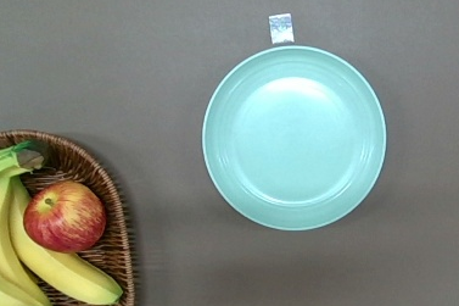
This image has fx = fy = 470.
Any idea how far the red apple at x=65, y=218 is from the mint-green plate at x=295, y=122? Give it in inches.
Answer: 10.3
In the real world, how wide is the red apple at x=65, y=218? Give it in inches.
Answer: 3.0
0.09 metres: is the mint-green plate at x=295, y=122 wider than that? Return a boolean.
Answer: True
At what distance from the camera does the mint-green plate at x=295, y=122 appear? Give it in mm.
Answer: 524
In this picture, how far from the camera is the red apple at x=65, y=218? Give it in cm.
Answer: 48.0
